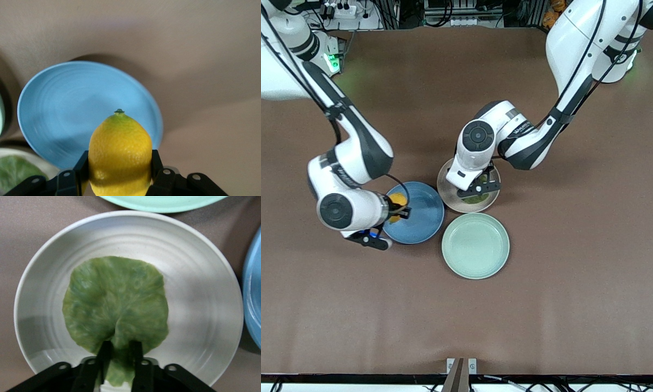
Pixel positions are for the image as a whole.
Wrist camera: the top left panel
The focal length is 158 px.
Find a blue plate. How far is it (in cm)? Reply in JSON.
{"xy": [69, 110], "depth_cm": 23.7}
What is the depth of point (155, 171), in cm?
12.1
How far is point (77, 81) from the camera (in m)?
0.21
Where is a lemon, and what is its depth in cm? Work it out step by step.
Pixel: (120, 149)
Edge pixels: (88, 154), (151, 154)
Span in the image = 151 - 88 = 63 px
Real span: about 5.6 cm
Depth = focal length * real span / span in the image = 158 * 5.6 / 63 = 14.0 cm
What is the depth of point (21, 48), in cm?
20.6
